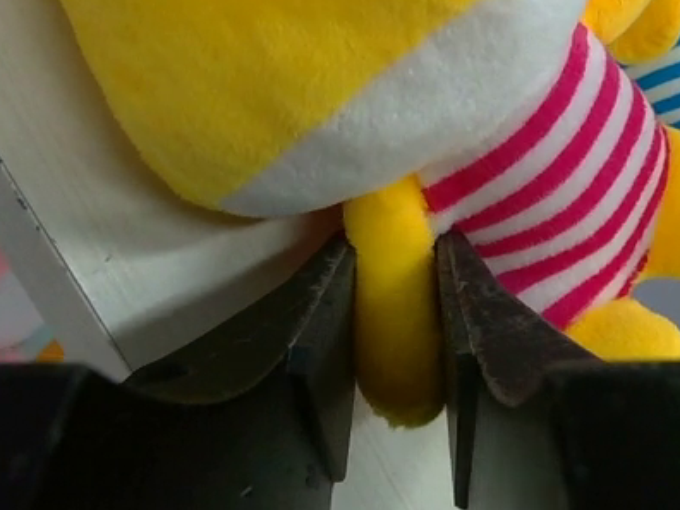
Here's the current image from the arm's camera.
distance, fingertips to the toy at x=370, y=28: 6.3 centimetres
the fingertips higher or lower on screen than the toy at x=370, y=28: lower
